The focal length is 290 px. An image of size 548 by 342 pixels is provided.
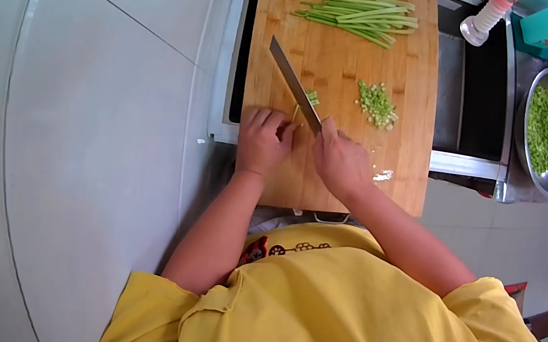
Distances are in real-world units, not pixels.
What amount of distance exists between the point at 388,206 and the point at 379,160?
0.535 feet

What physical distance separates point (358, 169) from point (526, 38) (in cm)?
59.4

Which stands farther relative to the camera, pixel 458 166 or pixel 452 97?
pixel 452 97

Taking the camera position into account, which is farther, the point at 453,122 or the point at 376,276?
the point at 453,122

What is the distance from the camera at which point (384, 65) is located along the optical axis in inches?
18.79

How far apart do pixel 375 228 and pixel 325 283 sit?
11.4cm

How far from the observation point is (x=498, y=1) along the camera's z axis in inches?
9.40

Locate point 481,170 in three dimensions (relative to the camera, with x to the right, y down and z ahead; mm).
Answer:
(450, 8, 519)

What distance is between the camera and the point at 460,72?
664mm

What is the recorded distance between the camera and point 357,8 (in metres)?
0.454

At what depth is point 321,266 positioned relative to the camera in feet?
1.064

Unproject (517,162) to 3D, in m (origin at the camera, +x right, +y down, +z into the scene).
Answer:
(0.570, -0.005, 0.507)

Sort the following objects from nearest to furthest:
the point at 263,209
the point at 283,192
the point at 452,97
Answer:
the point at 283,192, the point at 263,209, the point at 452,97

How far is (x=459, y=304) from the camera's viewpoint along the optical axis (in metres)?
0.254

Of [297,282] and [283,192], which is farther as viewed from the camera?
[283,192]

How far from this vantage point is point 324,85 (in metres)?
0.486

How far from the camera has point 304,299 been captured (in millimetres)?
272

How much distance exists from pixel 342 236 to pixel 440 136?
1.627 feet

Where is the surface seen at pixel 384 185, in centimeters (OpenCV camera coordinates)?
(20.1, 2.9, 50.5)

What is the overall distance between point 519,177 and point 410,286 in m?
0.533

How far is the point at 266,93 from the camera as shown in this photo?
490 millimetres

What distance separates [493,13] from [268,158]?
15.44 inches

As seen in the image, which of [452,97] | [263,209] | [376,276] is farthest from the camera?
[452,97]
